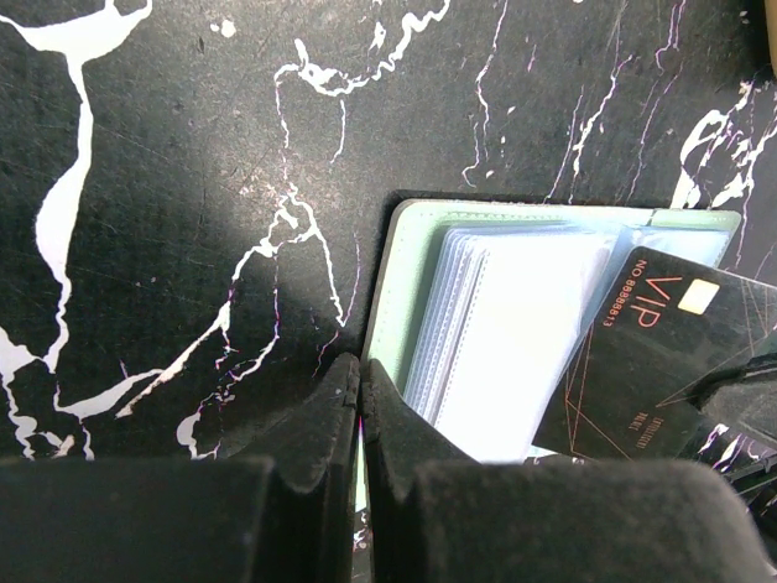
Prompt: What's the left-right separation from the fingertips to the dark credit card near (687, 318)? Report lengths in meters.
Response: Just about 0.10 meters to the right.

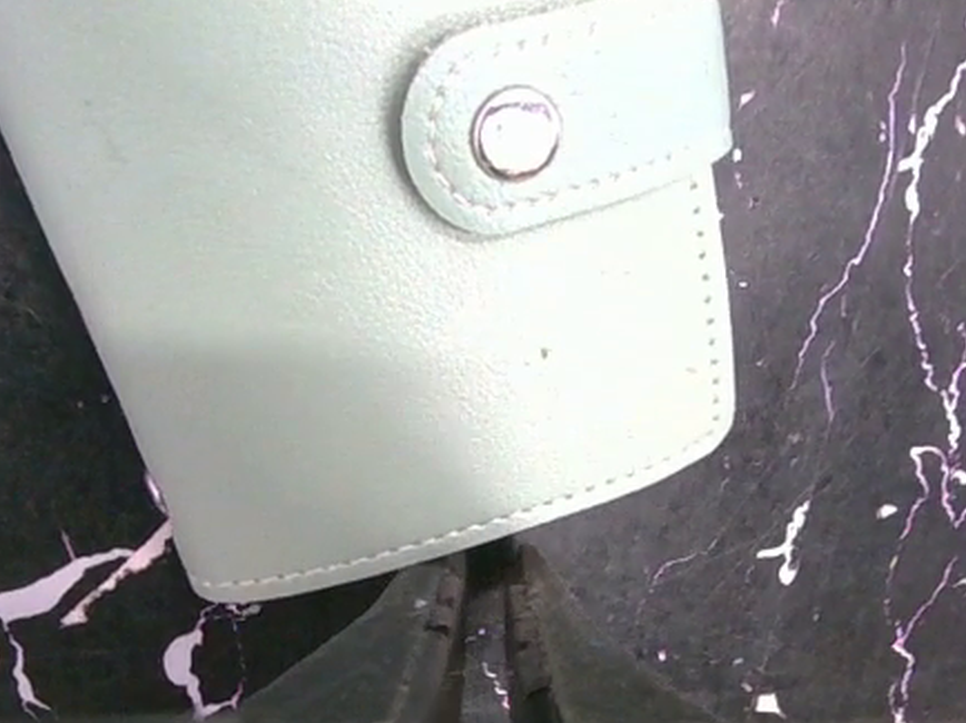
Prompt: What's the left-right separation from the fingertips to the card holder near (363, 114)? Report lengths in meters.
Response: Just about 0.01 meters to the left.

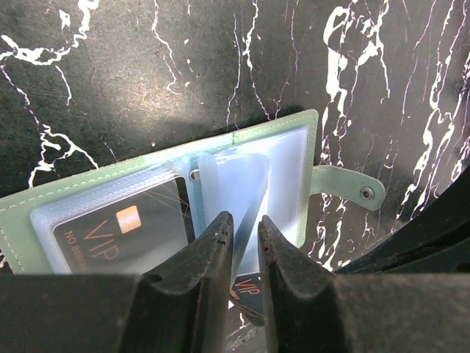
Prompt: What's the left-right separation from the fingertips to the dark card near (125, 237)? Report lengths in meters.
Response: Just about 0.05 meters to the left.

